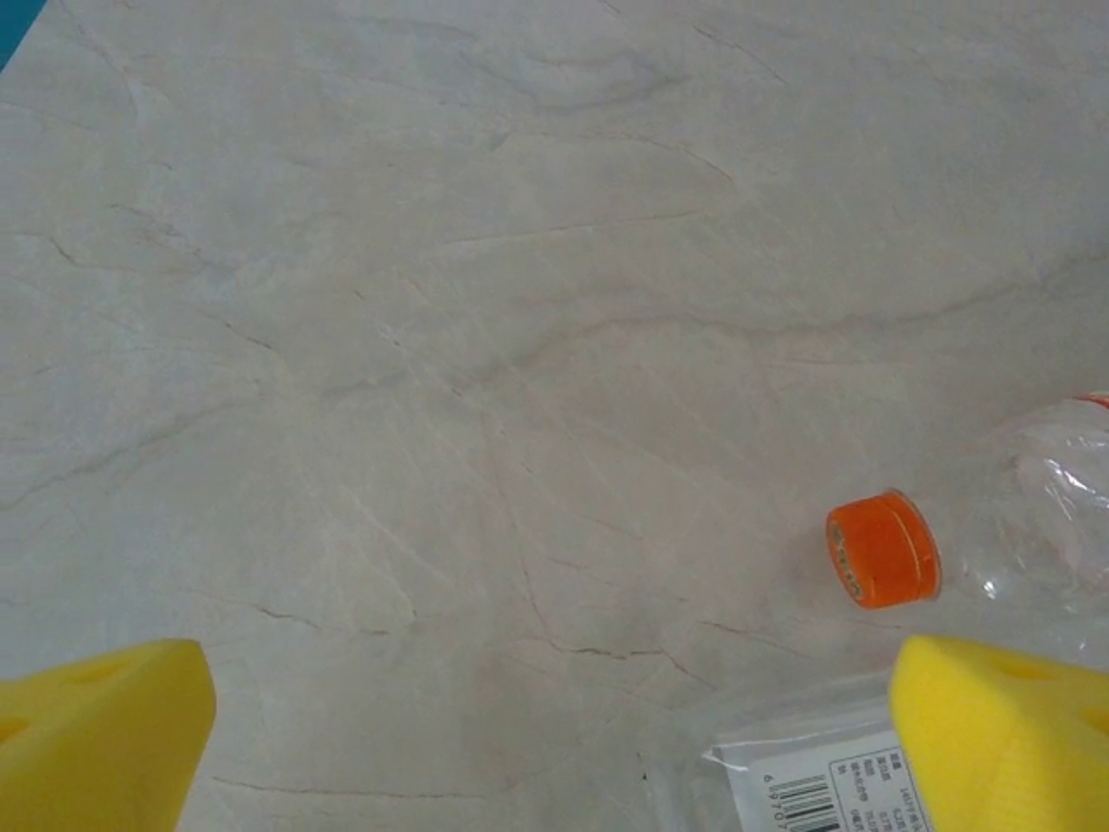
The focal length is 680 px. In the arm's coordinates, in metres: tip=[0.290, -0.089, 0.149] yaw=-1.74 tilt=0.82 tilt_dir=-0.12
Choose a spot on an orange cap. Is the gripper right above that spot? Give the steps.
Orange cap: at (884, 550)
Going straight down, the gripper lands at: (571, 678)
Gap right in the picture ≈ 0.086 m
Gap up in the picture ≈ 0.031 m
Picture right, in the arm's axes = (cos(yaw), sin(yaw)) = (cos(-1.74), sin(-1.74)) = (-0.168, -0.986)
Picture up, in the arm's axes = (-sin(yaw), cos(yaw)) = (0.986, -0.168)
Move = gap right * picture right + gap up * picture up = 0.086 * (-0.168, -0.986) + 0.031 * (0.986, -0.168) = (0.016, -0.090) m
Goal = tip + move = (0.290, -0.089) + (0.016, -0.090) = (0.306, -0.179) m
Length of the move = sqrt(0.016^2 + (-0.090)^2) = 0.091 m
Lined up (within 0.02 m)? 0.091 >= 0.02, so no
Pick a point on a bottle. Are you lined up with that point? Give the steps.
Bottle: at (1007, 524)
Going straight down, the gripper lands at: (571, 678)
Gap right in the picture ≈ 0.117 m
Gap up in the picture ≈ 0.036 m
Picture right, in the arm's axes = (cos(yaw), sin(yaw)) = (cos(-1.74), sin(-1.74)) = (-0.168, -0.986)
Picture up, in the arm's axes = (-sin(yaw), cos(yaw)) = (0.986, -0.168)
Move = gap right * picture right + gap up * picture up = 0.117 * (-0.168, -0.986) + 0.036 * (0.986, -0.168) = (0.016, -0.121) m
Goal = tip + move = (0.290, -0.089) + (0.016, -0.121) = (0.306, -0.210) m
Length of the move = sqrt(0.016^2 + (-0.121)^2) = 0.122 m
Lined up (within 0.02 m)? 0.122 >= 0.02, so no
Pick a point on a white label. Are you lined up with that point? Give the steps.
White label: at (844, 784)
Going straight down, the gripper lands at: (571, 678)
Gap right in the picture ≈ 0.064 m
Gap up in the picture ≈ -0.024 m
Picture right, in the arm's axes = (cos(yaw), sin(yaw)) = (cos(-1.74), sin(-1.74)) = (-0.168, -0.986)
Picture up, in the arm's axes = (-sin(yaw), cos(yaw)) = (0.986, -0.168)
Move = gap right * picture right + gap up * picture up = 0.064 * (-0.168, -0.986) + (-0.024) * (0.986, -0.168) = (-0.034, -0.059) m
Goal = tip + move = (0.290, -0.089) + (-0.034, -0.059) = (0.256, -0.148) m
Length of the move = sqrt((-0.034)^2 + (-0.059)^2) = 0.068 m
Lined up (within 0.02 m)? 0.068 >= 0.02, so no
